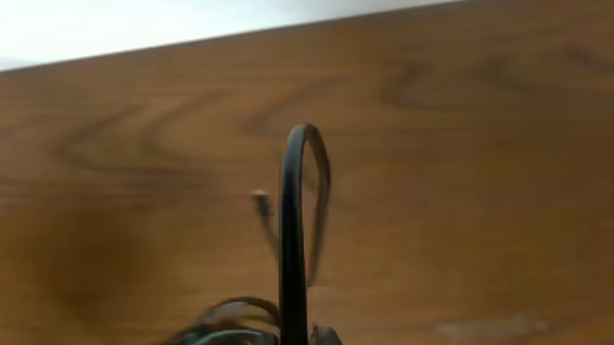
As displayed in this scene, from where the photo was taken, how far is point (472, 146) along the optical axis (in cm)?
48.5

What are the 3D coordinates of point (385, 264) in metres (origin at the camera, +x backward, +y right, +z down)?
(-0.460, 0.066, 0.078)

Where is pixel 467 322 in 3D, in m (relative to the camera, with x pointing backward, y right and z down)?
(-0.436, 0.128, 0.121)

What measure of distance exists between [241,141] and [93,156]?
152mm

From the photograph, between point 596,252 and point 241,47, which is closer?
point 596,252

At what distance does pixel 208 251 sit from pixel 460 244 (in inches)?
8.65

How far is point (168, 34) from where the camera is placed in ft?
1.79

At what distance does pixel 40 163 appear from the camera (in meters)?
0.54

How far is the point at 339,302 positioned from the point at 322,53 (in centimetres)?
24.2

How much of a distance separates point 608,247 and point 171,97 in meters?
0.42

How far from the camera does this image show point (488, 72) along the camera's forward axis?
0.51 metres

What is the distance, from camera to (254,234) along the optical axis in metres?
0.48

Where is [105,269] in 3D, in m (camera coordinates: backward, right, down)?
(-0.489, -0.187, 0.090)

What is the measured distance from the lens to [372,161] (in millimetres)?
493

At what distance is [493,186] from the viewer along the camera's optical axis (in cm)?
47.1

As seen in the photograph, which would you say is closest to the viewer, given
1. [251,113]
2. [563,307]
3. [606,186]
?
[563,307]

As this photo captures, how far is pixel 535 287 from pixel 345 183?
177 mm

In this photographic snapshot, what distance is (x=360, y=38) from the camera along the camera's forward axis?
0.54 m

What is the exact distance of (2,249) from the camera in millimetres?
509

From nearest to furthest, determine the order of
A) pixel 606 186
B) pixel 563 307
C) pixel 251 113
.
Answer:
pixel 563 307 → pixel 606 186 → pixel 251 113

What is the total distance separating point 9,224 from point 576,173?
52.9 centimetres

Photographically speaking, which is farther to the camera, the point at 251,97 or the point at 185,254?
the point at 251,97

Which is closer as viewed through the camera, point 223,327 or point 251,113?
point 223,327
